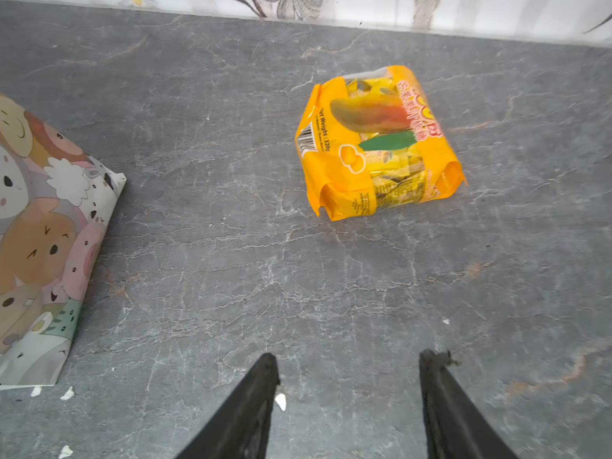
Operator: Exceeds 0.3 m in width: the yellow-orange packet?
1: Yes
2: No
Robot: 2
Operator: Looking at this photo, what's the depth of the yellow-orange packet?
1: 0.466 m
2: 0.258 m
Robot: 2
